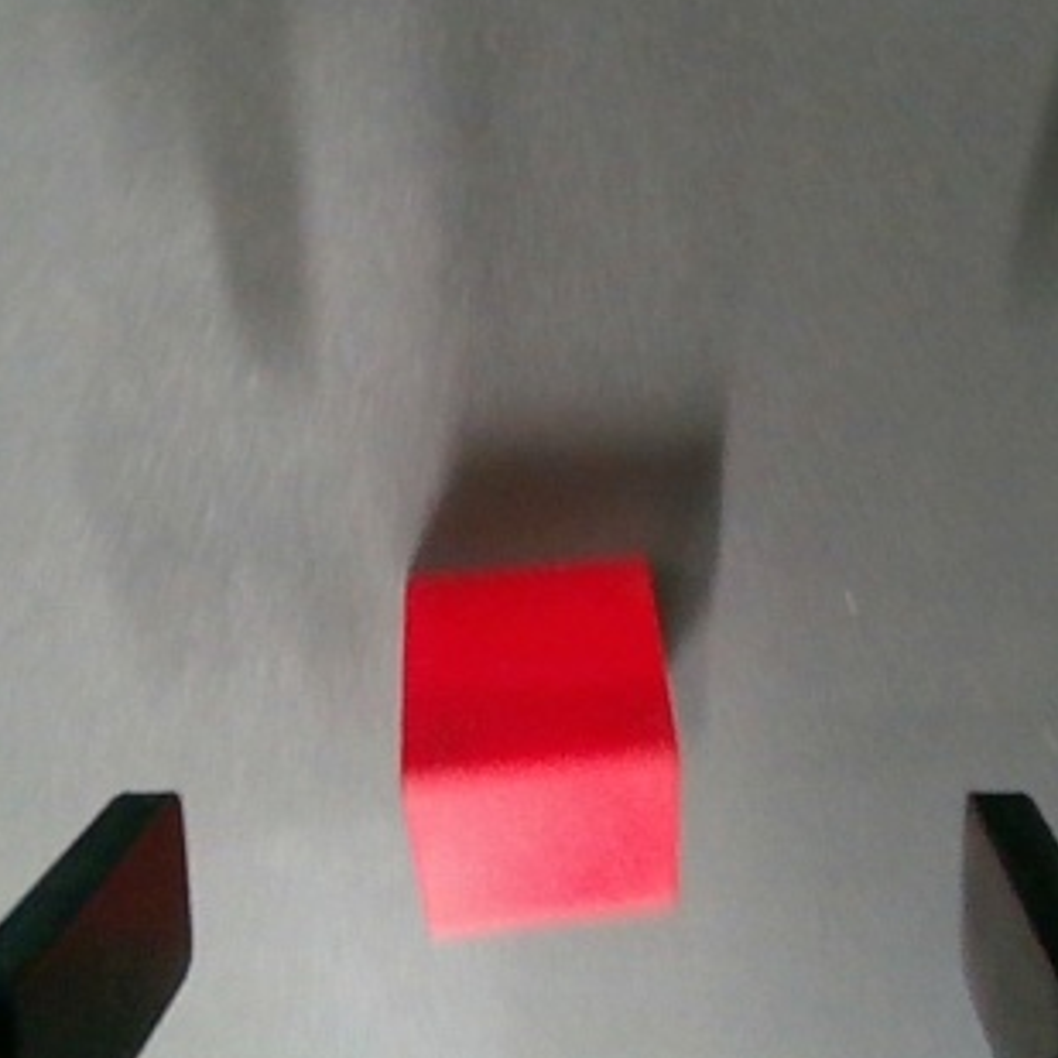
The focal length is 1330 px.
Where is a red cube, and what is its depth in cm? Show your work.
Position in the image: (539, 761)
Edge pixels: (524, 570), (551, 922)
Apparent span = sqrt((551 - 524)^2 + (922 - 570)^2) = 353 px
Physical span: about 4.6 cm
Distance = focal length * physical span / apparent span = 1330 * 4.6 / 353 = 17.3 cm
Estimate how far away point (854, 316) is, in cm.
16.7
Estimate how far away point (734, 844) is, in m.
0.234
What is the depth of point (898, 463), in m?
0.184
